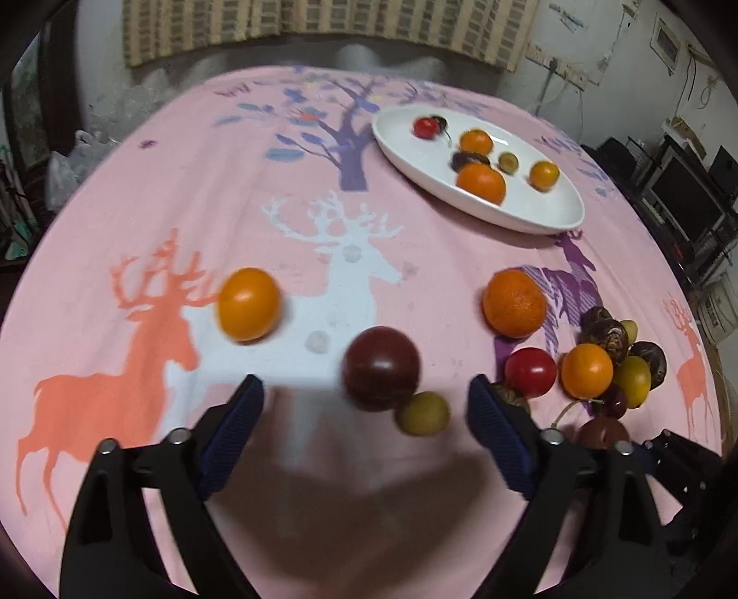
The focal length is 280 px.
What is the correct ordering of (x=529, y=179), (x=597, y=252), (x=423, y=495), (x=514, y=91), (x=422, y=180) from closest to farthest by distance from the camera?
(x=423, y=495)
(x=422, y=180)
(x=597, y=252)
(x=529, y=179)
(x=514, y=91)

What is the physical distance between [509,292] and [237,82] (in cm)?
57.7

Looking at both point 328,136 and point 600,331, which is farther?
point 328,136

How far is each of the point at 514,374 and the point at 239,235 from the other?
0.197 meters

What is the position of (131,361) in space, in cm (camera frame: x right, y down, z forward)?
(-13.2, 3.3, 11.8)

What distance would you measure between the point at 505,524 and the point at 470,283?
157 mm

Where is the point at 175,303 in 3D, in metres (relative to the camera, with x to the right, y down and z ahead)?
(-0.115, 0.000, 0.144)

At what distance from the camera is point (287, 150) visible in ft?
0.830

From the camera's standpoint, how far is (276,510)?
0.100 meters

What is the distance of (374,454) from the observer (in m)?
0.123

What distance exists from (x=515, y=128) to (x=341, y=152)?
1.366 ft

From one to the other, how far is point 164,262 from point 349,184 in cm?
16.3

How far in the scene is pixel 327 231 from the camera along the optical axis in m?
0.196

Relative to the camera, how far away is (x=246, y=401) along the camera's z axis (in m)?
0.093

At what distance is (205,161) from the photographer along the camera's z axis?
0.744ft

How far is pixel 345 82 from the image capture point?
0.403 metres

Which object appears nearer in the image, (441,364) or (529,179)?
(441,364)

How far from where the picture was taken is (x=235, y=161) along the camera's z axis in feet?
0.757

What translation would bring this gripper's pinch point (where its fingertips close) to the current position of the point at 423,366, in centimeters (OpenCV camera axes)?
(3.2, 0.0, 2.2)

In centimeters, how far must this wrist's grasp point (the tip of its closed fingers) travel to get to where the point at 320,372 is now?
2.6

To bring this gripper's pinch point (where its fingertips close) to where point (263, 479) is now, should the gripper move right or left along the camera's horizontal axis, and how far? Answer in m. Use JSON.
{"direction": "left", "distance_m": 0.047}

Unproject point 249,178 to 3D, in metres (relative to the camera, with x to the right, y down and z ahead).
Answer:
(-0.102, -0.111, 0.219)

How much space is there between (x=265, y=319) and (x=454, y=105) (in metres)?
0.515

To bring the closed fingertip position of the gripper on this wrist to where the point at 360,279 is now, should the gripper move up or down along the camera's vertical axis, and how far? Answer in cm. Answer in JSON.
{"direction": "up", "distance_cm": 4.9}

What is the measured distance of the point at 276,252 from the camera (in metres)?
0.180

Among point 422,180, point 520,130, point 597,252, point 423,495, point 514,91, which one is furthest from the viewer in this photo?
point 514,91
